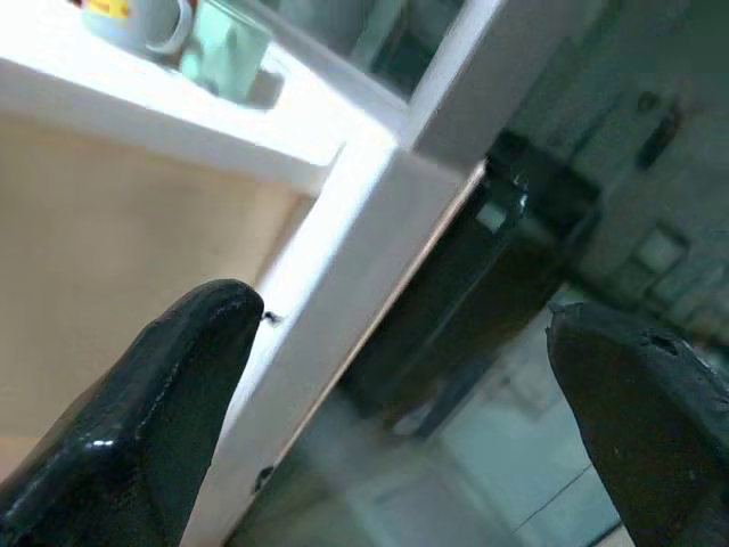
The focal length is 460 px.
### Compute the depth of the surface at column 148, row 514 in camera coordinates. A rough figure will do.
I'd say 6 cm.

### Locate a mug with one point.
column 142, row 17

